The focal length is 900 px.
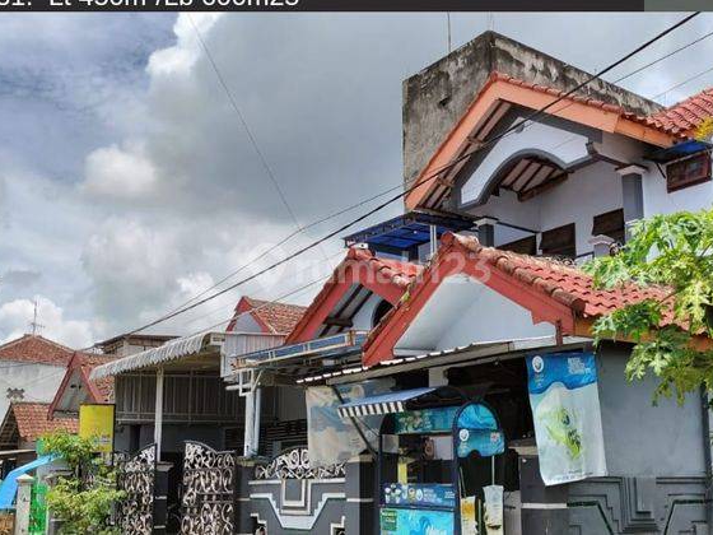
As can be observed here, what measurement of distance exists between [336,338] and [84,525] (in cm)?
732

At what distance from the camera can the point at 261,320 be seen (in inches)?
691

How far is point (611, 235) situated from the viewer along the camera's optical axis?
44.4 ft

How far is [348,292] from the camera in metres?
14.2

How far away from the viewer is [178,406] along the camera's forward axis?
18.6m

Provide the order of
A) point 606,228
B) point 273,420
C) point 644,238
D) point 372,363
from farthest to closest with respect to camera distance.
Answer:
point 273,420 → point 606,228 → point 372,363 → point 644,238

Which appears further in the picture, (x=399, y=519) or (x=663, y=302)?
(x=399, y=519)

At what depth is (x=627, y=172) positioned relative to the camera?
12.9 m

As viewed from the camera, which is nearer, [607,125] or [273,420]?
[607,125]

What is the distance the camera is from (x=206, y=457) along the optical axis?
14.8m

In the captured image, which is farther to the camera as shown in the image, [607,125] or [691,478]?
[607,125]

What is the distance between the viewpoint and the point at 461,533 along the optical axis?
965cm

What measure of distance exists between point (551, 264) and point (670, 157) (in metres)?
3.22

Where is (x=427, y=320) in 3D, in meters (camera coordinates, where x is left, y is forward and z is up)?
(-0.88, 11.20, -0.66)

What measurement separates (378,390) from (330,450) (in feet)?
3.75

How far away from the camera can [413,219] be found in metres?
15.0

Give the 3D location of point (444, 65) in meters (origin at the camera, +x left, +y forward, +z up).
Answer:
(-2.35, 23.84, 5.37)

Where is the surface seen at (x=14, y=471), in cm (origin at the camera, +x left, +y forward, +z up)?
(832, 2198, -497)

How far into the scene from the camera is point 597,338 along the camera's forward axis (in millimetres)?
7959

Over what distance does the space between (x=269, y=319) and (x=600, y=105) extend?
8162 mm

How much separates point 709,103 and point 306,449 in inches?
308

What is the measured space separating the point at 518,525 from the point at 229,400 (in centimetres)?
1062

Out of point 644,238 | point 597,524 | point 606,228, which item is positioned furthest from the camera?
point 606,228
